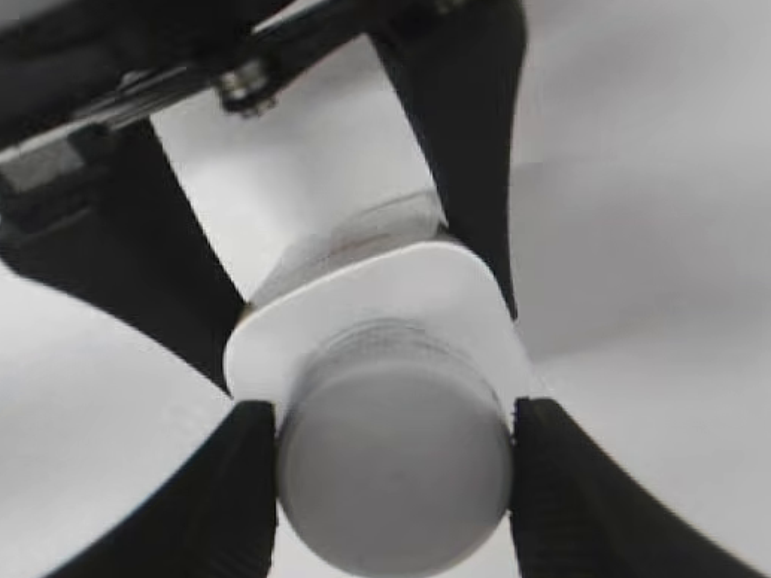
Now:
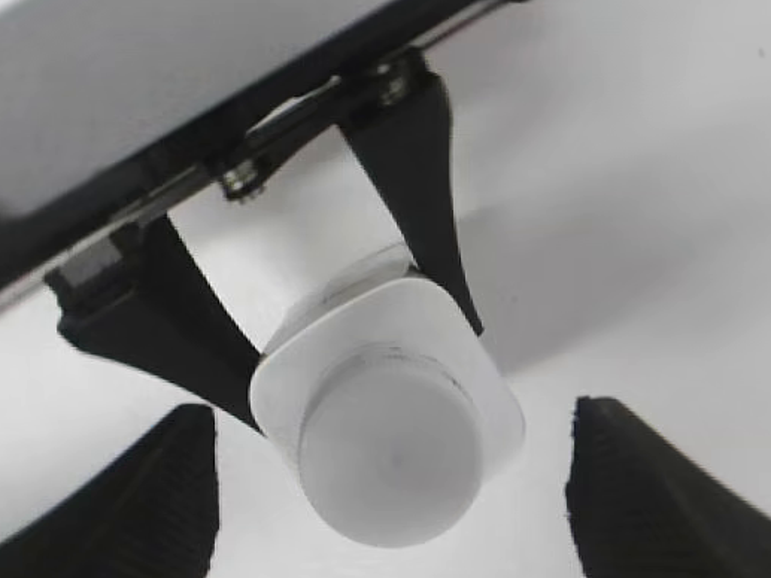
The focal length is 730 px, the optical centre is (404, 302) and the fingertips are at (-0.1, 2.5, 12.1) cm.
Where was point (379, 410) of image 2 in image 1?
[384, 410]
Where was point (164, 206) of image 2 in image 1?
[145, 109]
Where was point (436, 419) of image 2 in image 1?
[453, 429]
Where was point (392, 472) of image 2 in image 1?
[392, 492]
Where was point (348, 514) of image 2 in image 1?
[332, 531]
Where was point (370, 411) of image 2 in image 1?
[372, 409]
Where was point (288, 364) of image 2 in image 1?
[276, 329]
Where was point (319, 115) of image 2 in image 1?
[350, 15]
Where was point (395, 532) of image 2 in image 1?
[387, 562]
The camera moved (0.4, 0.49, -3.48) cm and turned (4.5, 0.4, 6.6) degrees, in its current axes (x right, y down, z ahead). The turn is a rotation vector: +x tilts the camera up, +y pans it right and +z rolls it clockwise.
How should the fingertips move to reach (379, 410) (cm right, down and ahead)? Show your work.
Same point in image 1: (384, 410)
Lens distortion: small
With the camera's turn undone = (384, 410) rotated by (-4.5, -0.4, -6.6) degrees = (395, 471)
Parallax in y = 471 - 410 = 61 px
Pixels from centre = 471 - 302 = 169 px
Depth = (focal length * move down - pixels from centre * move ahead) / parallax = (730 * 0.49 - 169 * (-3.48)) / 61 = (357.7 - (-588.12)) / 61 = 945.82 / 61 = 15.5 cm
Right of the camera = (x - centre x) * depth / focal length = (379 - 404) * 15.5 / 730 = -0.5 cm
Down from the camera = (y - centre y) * depth / focal length = (410 - 302) * 15.5 / 730 = 2.3 cm
Offset = (right, down, depth) - fingertips = (-0.5, 2.3, 15.5) - (-0.1, 2.5, 12.1) = (-0.4, -0.2, 3.4) cm
Is that point where the fingertips would close? no
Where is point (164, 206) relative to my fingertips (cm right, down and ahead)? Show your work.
Same point in image 1: (145, 109)
Lens distortion: small
With the camera's turn undone = (145, 109) rotated by (-4.5, -0.4, -6.6) degrees = (126, 199)
Parallax in x = 126 - 164 = -38 px
Pixels from centre = 126 - 404 = -278 px
Depth = (focal length * move right - pixels from centre * move ahead) / parallax = (730 * 0.4 - (-278) * (-3.48)) / (-38) = (292 - 967.44) / (-38) = -675.44 / (-38) = 17.8 cm
Right of the camera = (x - centre x) * depth / focal length = (164 - 404) * 17.8 / 730 = -5.9 cm
Down from the camera = (y - centre y) * depth / focal length = (206 - 302) * 17.8 / 730 = -2.3 cm
Offset = (right, down, depth) - fingertips = (-5.9, -2.3, 17.8) - (-0.1, 2.5, 12.1) = (-5.8, -4.8, 5.7) cm
Is that point where the fingertips would close? no
